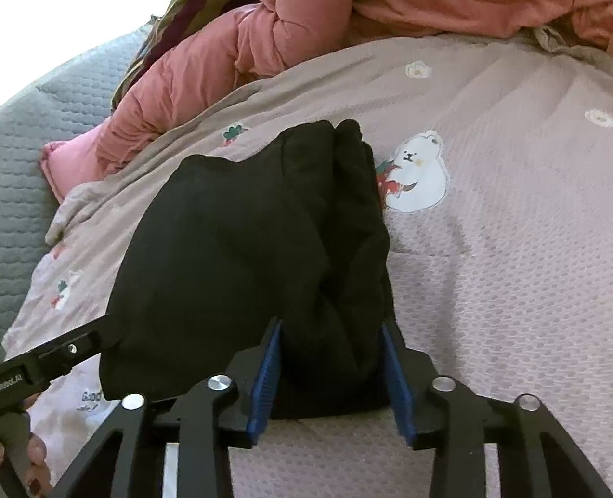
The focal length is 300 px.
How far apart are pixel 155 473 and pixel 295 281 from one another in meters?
0.091

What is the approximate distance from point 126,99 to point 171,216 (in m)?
0.524

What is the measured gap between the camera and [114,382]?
14.6cm

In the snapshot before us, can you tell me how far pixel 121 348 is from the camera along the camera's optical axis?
148mm

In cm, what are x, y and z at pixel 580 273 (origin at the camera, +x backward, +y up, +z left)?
(-10.1, -1.2, -13.9)

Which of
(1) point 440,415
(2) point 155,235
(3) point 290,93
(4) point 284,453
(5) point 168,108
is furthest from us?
(5) point 168,108

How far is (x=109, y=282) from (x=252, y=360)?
35.1 centimetres

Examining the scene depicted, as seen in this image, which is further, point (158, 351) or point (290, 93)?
point (290, 93)

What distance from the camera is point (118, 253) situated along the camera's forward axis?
1.234 feet

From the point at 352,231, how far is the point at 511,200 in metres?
0.107

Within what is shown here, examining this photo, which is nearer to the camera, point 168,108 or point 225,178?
point 225,178

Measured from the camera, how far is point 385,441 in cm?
10.4

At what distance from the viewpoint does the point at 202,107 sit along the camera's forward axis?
508 mm

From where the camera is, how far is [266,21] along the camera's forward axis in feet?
1.283

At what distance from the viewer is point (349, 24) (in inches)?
16.54

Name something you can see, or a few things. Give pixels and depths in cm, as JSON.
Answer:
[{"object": "garment", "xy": [238, 250], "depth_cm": 14.8}]

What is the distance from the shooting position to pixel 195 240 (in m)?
0.167

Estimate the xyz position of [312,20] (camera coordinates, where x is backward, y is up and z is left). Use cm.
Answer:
(-36.6, 36.1, -0.1)
